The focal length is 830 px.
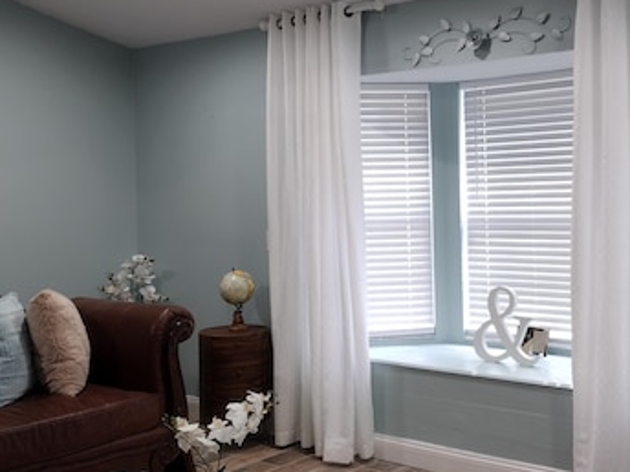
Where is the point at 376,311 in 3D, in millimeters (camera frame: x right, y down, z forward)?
(367, 448, 4928)

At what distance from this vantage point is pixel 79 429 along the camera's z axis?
3.88m

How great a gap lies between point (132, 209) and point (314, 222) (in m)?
1.79

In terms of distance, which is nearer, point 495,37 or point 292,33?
point 495,37

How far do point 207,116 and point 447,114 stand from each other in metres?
1.58

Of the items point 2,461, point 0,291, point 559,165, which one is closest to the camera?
point 2,461

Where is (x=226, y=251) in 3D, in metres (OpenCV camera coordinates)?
(-0.55, 0.09, 5.38)

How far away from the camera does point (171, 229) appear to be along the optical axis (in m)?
5.69

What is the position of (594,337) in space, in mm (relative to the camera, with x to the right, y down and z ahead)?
(1234, 453, 3578)

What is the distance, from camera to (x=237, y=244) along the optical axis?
5.31 meters

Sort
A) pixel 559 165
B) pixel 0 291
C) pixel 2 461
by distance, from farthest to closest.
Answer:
pixel 0 291, pixel 559 165, pixel 2 461

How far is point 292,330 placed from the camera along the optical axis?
4.80 m

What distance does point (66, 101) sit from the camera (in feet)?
18.1

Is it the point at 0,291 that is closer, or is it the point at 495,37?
the point at 495,37

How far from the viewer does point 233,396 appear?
4.81 metres

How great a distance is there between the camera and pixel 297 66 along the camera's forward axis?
4.73 metres

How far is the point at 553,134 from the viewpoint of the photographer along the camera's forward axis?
4429 mm

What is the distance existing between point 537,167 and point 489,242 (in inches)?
20.7

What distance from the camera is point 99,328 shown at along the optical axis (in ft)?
14.7

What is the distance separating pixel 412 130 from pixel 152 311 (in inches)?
70.9

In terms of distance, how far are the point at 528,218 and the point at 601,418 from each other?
52.7 inches

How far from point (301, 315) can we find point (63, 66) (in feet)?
7.50

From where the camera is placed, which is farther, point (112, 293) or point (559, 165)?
point (112, 293)
